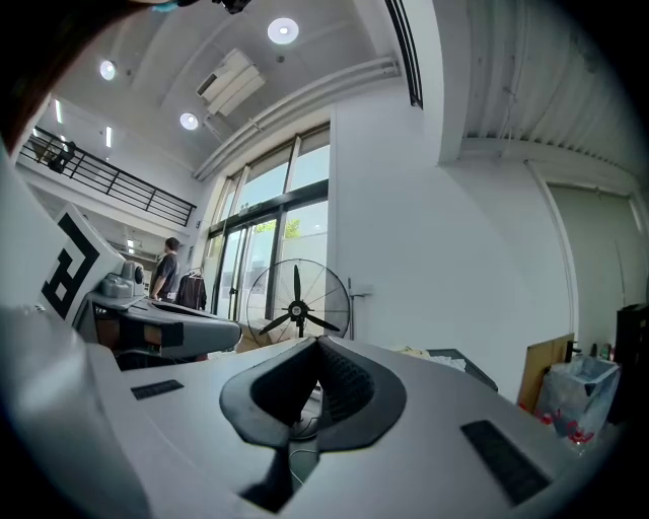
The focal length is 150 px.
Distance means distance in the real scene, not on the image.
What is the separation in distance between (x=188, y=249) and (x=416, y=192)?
15.150 ft

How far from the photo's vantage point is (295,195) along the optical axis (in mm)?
2068

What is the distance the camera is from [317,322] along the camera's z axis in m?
1.046

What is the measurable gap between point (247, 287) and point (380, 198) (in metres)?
2.119

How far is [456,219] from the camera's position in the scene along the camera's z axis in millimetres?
958

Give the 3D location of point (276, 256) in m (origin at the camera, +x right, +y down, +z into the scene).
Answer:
(-0.622, -0.072, 1.994)

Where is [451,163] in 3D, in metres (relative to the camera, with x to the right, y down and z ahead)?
(1.202, -0.924, 1.036)

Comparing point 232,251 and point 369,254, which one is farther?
point 232,251

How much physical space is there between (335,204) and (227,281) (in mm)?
2243

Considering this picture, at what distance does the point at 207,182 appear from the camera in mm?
3671

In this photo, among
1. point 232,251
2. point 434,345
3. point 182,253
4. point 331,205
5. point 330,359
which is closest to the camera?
point 330,359

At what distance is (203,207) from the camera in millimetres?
3256

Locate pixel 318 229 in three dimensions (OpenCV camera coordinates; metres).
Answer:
(-0.052, -0.408, 1.884)

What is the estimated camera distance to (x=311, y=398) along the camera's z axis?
1.287 m

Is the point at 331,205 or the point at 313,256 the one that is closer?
the point at 331,205

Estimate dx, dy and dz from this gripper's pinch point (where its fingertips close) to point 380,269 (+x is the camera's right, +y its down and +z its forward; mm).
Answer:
(455, 0, 1043)

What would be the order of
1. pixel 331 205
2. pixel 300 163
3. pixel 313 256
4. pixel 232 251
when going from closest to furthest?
1. pixel 331 205
2. pixel 313 256
3. pixel 300 163
4. pixel 232 251

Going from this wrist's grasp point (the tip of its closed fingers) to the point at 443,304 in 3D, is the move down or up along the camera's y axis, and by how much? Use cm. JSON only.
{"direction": "down", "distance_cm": 24.2}

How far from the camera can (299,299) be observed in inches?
42.51

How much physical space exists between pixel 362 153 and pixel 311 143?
1.529m

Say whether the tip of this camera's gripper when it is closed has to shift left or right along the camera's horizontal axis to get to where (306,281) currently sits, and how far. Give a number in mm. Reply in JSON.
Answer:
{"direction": "left", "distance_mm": 119}

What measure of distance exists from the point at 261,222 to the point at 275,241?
61.5 centimetres

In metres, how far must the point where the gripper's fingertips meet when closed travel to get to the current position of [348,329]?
1.114

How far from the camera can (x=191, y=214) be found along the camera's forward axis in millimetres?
3551

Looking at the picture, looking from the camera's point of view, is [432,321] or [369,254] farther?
[369,254]

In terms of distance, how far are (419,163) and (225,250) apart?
10.780 feet

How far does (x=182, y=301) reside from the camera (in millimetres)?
2120
